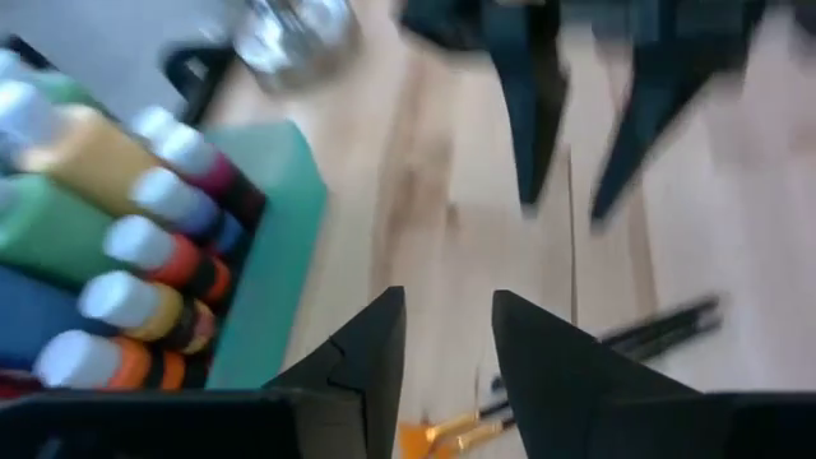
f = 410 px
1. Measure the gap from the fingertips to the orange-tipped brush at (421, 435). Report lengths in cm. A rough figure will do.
16 cm.
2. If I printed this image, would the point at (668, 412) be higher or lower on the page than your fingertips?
Lower.
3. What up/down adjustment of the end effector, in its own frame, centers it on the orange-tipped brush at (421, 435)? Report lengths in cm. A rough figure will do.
13 cm down.
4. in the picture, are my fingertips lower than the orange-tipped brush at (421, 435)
No.
